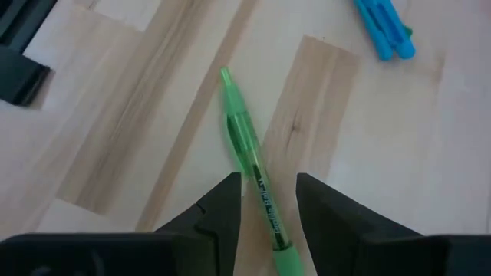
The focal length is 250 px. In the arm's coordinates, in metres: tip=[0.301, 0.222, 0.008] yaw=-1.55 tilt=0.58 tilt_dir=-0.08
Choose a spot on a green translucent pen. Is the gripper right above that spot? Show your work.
Green translucent pen: at (249, 165)
Where the gripper would land: (264, 184)
Error right in the image ≈ -0.008 m
Error up in the image ≈ 0.009 m
Image right, in the arm's axes = (cos(yaw), sin(yaw)) = (cos(-1.55), sin(-1.55)) = (0.021, -1.000)
Image up, in the arm's axes = (-sin(yaw), cos(yaw)) = (1.000, 0.021)
Move = error right × image right + error up × image up = -0.008 × (0.021, -1.000) + 0.009 × (1.000, 0.021) = (0.009, 0.008) m
Goal = tip + move = (0.301, 0.222) + (0.009, 0.008) = (0.310, 0.230) m
Distance to move = √(0.009² + 0.008²) = 0.012 m
Lined up (within 0.02 m)? 0.012 < 0.02, so yes
